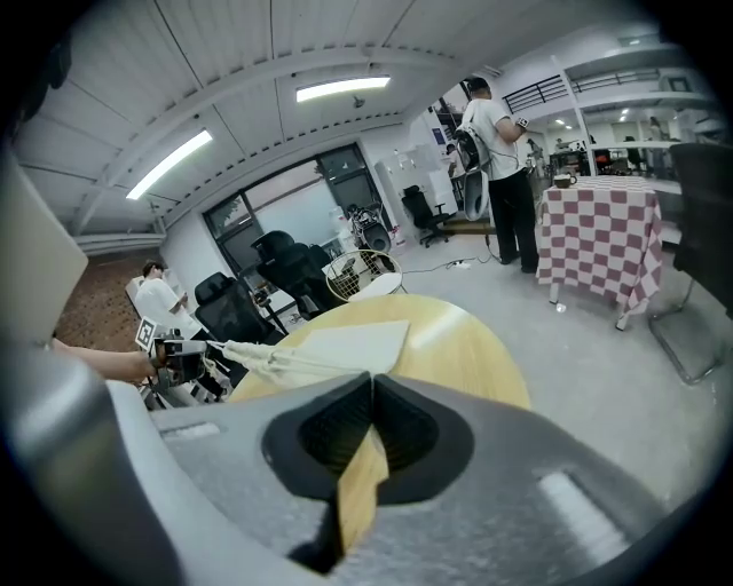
Pick the nearer of the surface at [522, 259] and the surface at [399, 229]. -> The surface at [522, 259]
Tell me the distance between the camera and the surface at [431, 351]. -> 0.26 m
Quick one: depth of the surface at [211, 332]? -> 1.19 m
Camera distance of the surface at [236, 183]? -> 2.69 m
how far away is the surface at [211, 332] from the surface at [236, 183] -> 3.19 m
What's the distance from my viewpoint to the surface at [230, 160]? -> 2.24 m
